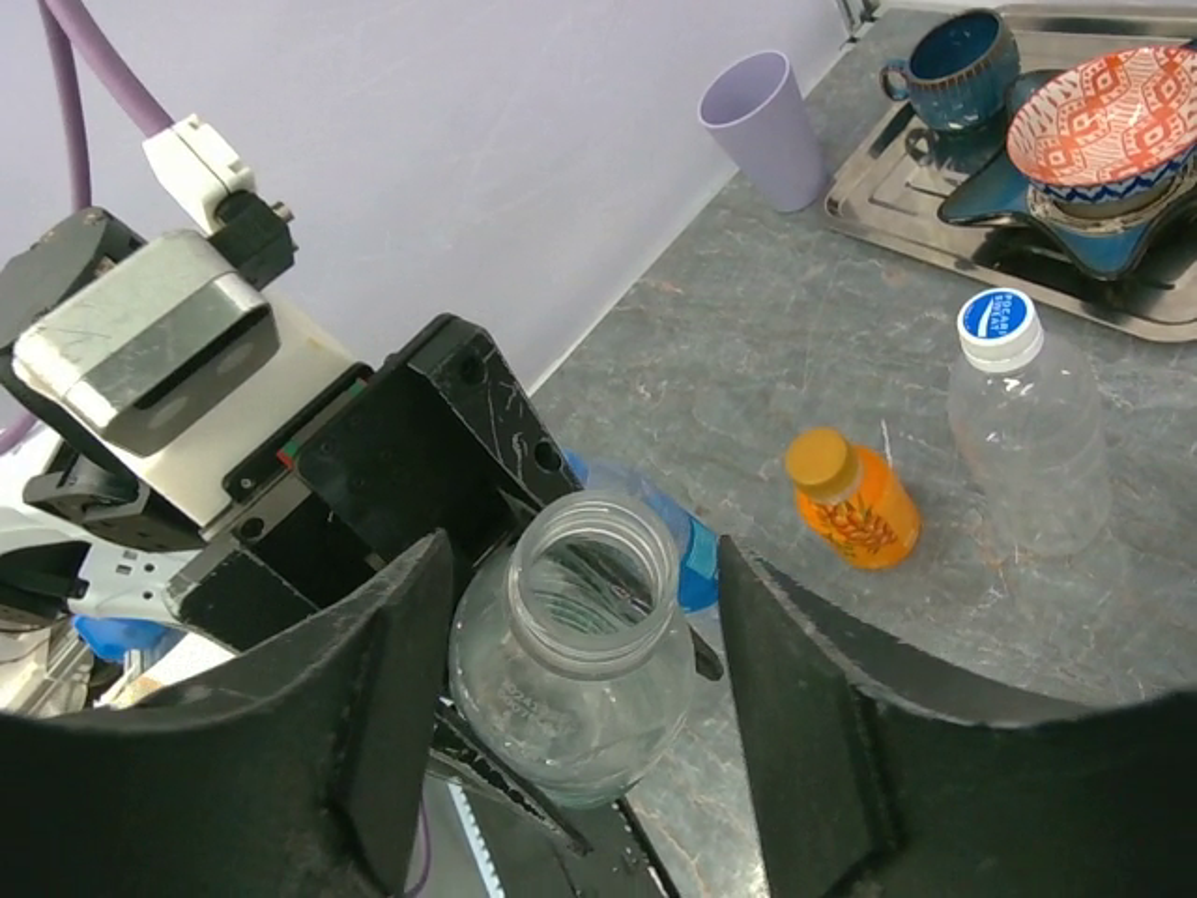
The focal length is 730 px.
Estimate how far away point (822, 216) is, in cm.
68.3
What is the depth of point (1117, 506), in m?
0.433
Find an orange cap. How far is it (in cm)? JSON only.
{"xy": [816, 455], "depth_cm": 43.3}
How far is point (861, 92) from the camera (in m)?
0.736
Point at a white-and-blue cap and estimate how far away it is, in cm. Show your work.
Location: (999, 330)
Endpoints: (986, 290), (1013, 372)
Apparent span = √((1013 − 986)² + (372 − 290)²) = 86 px
Physical span ≈ 3.7 cm
Depth = focal length × physical span / apparent span = 730 × 3.7 / 86 = 31.4 cm
